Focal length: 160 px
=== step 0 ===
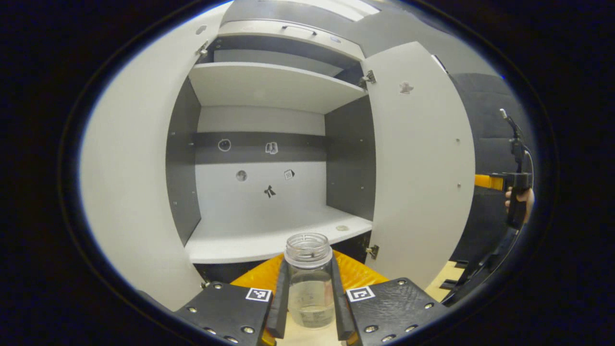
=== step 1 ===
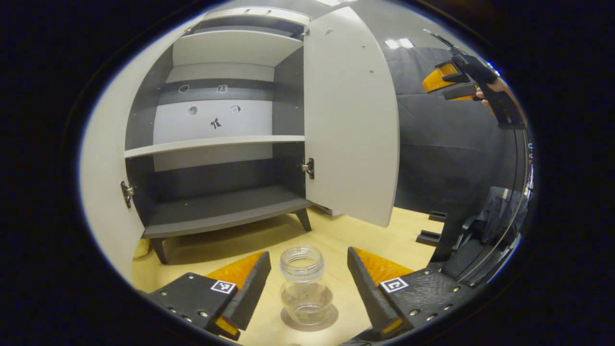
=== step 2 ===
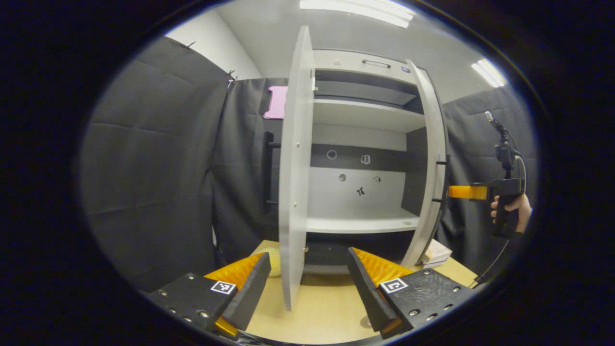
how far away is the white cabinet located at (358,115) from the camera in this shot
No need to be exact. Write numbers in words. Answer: fifty-five centimetres
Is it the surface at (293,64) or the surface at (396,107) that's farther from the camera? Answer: the surface at (396,107)
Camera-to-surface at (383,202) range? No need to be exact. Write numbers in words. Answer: seventy-two centimetres
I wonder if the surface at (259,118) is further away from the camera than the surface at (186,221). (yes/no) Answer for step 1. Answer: yes
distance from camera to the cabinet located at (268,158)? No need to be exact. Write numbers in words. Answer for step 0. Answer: fifty-four centimetres
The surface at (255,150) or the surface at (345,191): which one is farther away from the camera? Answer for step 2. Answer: the surface at (255,150)
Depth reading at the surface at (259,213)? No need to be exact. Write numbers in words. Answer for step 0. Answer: fifty-three centimetres
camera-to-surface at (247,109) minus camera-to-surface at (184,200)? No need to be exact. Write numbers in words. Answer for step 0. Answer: twenty centimetres
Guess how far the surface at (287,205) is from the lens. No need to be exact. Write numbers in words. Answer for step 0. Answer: fifty-eight centimetres
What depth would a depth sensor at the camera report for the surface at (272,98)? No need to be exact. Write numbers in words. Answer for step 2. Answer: ninety-eight centimetres
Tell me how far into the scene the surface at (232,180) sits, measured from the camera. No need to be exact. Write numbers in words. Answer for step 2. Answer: ninety-one centimetres
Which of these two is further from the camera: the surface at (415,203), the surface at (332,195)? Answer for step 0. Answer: the surface at (332,195)
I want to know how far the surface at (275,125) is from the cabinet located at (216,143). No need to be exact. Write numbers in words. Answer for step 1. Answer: thirty-nine centimetres
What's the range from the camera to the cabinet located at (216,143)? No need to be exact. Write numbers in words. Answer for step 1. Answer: twenty-seven centimetres
